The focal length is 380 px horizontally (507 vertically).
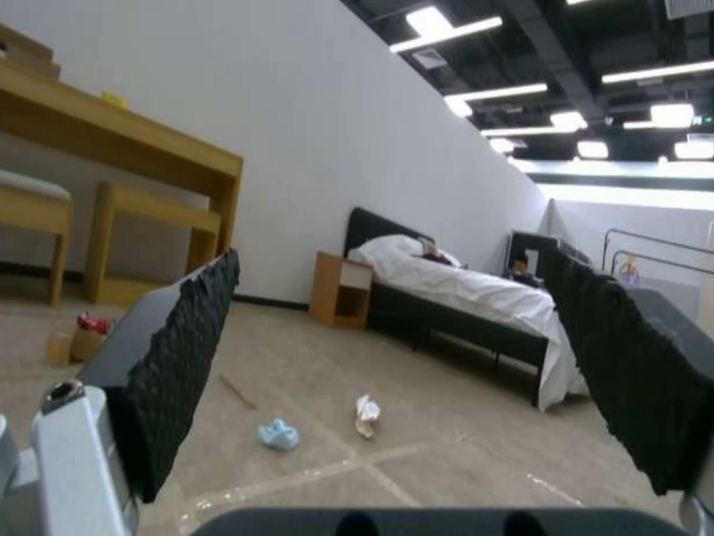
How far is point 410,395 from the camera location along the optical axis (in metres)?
1.854

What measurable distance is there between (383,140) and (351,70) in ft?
2.034

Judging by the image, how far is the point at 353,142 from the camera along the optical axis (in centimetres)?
352.3

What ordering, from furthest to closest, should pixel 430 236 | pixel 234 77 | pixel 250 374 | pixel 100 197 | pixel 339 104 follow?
pixel 430 236 → pixel 339 104 → pixel 234 77 → pixel 100 197 → pixel 250 374

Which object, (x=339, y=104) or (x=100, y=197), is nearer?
(x=100, y=197)

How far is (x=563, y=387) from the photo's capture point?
2192 mm

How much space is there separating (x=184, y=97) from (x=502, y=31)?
201.97 inches

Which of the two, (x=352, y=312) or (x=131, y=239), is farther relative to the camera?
(x=352, y=312)

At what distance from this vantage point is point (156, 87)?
7.860ft

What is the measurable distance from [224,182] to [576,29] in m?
5.555

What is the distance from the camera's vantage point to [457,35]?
18.726ft

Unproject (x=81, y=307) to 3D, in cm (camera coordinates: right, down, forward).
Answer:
(-133.6, 14.3, 182.3)

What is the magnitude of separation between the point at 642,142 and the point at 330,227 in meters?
6.895

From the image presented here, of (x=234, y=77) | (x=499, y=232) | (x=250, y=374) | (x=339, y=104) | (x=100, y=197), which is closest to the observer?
(x=250, y=374)

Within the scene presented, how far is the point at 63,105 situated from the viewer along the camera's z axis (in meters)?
1.786

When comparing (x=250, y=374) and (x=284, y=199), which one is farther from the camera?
(x=284, y=199)

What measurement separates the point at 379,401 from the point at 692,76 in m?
6.663

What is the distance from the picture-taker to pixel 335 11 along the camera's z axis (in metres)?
3.231

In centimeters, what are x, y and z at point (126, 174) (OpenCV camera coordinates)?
(-143.3, -43.5, 232.7)

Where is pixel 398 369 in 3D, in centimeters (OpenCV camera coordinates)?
(25.4, 46.2, 227.8)

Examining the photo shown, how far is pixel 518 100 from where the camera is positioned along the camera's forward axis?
7169 mm

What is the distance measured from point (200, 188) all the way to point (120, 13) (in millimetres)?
872

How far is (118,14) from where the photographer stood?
222.2 centimetres
